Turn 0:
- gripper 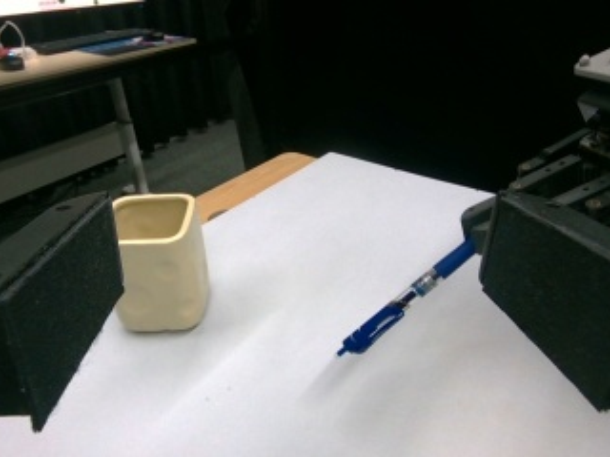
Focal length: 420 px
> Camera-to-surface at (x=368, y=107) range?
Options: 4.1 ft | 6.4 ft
4.1 ft
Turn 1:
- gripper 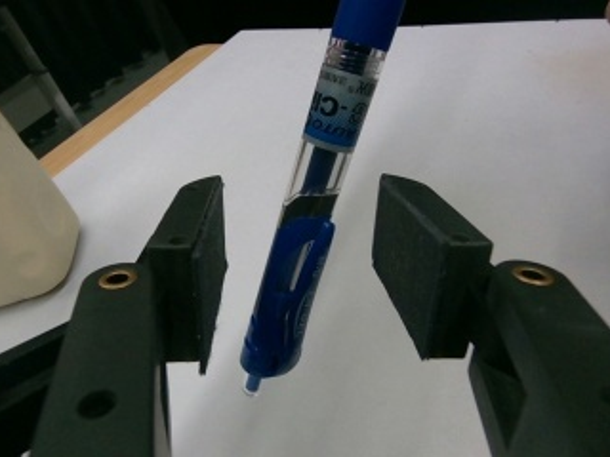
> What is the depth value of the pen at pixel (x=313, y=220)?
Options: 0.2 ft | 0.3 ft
0.3 ft
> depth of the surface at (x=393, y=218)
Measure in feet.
0.3 ft
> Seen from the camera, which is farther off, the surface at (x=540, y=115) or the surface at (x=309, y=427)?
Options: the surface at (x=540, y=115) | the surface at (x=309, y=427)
the surface at (x=540, y=115)
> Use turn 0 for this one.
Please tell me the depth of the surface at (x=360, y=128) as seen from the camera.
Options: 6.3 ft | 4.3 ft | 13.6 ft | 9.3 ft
4.3 ft
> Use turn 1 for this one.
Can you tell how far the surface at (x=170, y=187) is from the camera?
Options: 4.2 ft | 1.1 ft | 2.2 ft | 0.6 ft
1.1 ft
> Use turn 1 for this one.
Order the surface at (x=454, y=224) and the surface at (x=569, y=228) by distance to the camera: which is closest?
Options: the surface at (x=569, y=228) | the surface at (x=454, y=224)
the surface at (x=454, y=224)
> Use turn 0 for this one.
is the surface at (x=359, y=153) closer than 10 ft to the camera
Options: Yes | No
Yes
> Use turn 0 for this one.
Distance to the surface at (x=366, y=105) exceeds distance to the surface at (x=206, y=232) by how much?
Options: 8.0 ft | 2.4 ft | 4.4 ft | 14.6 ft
2.4 ft
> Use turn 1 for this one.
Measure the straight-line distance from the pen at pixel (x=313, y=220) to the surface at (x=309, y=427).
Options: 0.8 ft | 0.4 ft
0.4 ft
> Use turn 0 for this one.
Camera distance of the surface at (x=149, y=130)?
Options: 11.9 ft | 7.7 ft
7.7 ft
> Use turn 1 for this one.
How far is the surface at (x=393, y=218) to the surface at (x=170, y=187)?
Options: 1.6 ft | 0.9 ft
0.9 ft
